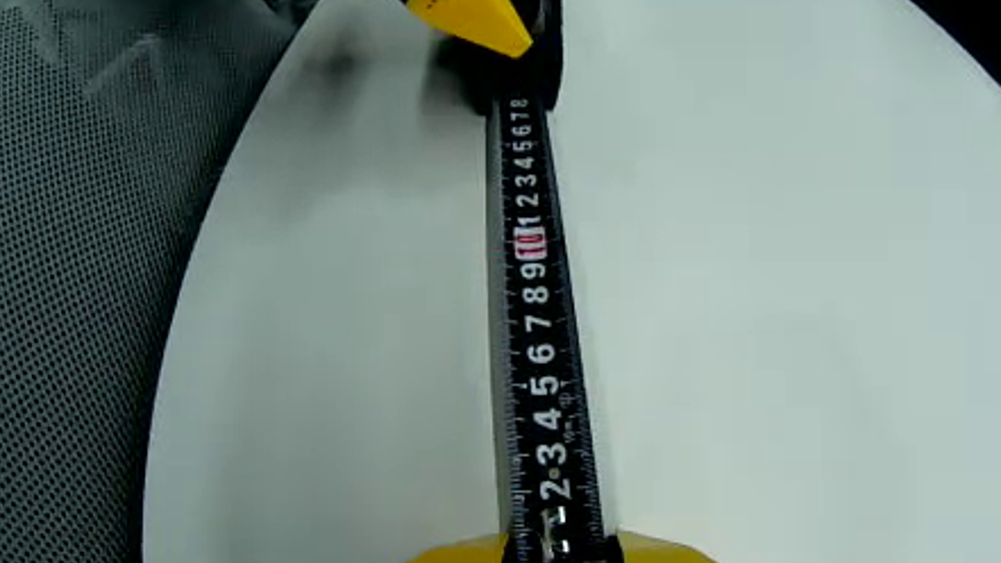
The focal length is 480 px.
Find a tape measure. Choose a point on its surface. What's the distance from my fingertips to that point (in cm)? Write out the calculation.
Where the fingertips would meet: pixel (560, 530), depth ≈ 12.5 cm
Tape measure: pixel (545, 446), depth ≈ 12.8 cm
Forward = object depth − fingertip depth = 12.8 − 12.5 = 0.3 cm
Right of the fingertips ≈ -0.4 cm
Down from the fingertips ≈ -2.5 cm
Total distance = √(forward² + right² + down²) = √(0.3² + (-0.4)² + (-2.5)²) = 2.5 cm
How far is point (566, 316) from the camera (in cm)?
14.7
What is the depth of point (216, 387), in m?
0.15
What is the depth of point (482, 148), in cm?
19.8
